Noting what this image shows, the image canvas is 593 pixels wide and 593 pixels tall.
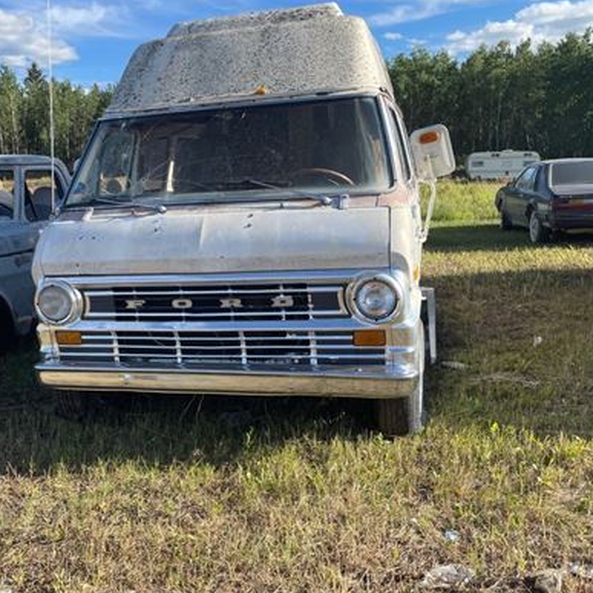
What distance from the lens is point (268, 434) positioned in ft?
13.9

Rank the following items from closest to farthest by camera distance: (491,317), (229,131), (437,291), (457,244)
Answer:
(229,131)
(491,317)
(437,291)
(457,244)

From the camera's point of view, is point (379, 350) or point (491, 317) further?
point (491, 317)

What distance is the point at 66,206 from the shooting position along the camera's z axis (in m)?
4.33

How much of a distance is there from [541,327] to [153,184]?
4.02 meters

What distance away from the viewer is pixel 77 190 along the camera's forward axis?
4.41 m

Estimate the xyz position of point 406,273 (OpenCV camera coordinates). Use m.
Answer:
(0.54, -0.11, 3.60)

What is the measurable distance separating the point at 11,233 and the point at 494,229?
12.0m

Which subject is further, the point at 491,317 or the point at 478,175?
the point at 478,175

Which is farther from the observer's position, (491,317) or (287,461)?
(491,317)

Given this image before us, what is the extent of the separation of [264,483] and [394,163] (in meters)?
2.01

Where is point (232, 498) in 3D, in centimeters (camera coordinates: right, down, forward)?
(-32, 101, 355)

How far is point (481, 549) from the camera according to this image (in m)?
3.17

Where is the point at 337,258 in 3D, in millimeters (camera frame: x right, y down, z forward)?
(202, -190, 3550)

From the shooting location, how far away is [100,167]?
449 centimetres

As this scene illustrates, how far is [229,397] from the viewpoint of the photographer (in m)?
4.85

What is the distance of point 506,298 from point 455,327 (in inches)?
59.1

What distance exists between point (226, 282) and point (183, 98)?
1.67 meters

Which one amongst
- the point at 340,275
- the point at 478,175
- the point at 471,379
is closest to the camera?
the point at 340,275

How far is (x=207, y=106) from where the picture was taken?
4551mm

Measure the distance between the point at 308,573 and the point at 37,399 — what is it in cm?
280

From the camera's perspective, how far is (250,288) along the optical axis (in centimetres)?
364

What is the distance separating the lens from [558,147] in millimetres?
40288
